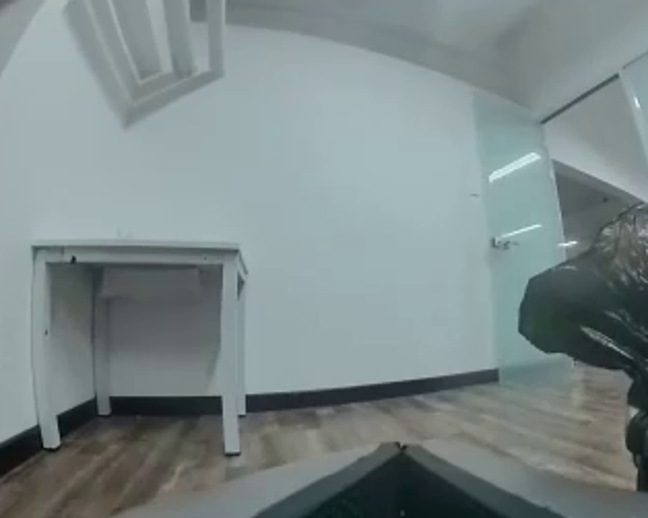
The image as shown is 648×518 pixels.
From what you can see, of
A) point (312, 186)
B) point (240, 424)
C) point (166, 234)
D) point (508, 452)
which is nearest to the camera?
point (508, 452)

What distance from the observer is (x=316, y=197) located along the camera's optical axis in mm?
1974

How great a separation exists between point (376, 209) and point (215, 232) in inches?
39.49

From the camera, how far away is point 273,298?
180.0 cm

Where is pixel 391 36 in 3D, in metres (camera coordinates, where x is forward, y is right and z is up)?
(2.592, 0.529, 2.104)

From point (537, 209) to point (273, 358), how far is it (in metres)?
2.48

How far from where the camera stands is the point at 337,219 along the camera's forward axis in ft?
6.47

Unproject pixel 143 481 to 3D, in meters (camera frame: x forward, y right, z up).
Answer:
(0.799, -0.601, -0.663)

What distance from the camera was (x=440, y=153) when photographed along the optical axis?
225.6cm

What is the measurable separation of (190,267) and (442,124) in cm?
211.3

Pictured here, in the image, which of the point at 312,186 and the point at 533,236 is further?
the point at 533,236

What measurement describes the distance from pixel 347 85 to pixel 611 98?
2331mm

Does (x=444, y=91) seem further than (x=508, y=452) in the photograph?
Yes

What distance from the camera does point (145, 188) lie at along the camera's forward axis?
1.79m

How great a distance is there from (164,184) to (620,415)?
2.68 m

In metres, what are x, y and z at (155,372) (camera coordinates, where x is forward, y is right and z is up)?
(1.596, -0.938, -0.589)

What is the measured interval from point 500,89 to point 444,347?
2.60 m

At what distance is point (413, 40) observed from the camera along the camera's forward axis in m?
2.65

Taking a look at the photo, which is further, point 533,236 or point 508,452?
point 533,236

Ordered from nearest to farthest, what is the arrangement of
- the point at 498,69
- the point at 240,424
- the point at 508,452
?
the point at 508,452 < the point at 240,424 < the point at 498,69

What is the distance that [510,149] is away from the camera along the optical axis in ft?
8.01

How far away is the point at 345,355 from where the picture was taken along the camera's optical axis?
1808 mm

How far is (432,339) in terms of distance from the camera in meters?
1.94
